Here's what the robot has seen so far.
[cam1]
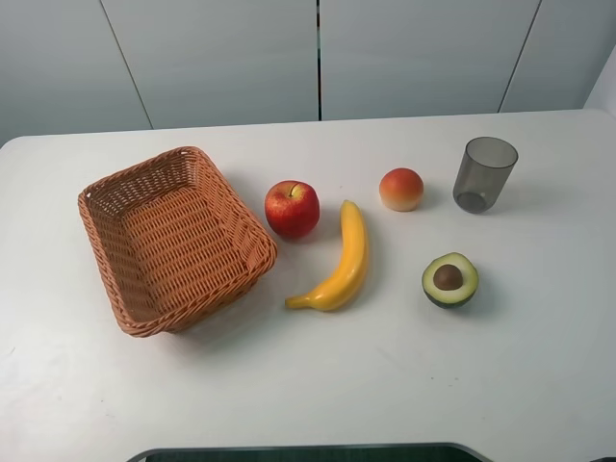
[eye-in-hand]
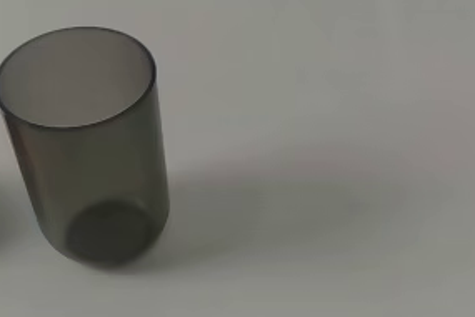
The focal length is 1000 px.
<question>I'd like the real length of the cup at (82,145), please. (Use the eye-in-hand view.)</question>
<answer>110mm.</answer>
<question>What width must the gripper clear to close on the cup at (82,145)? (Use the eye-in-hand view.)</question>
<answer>64mm.</answer>
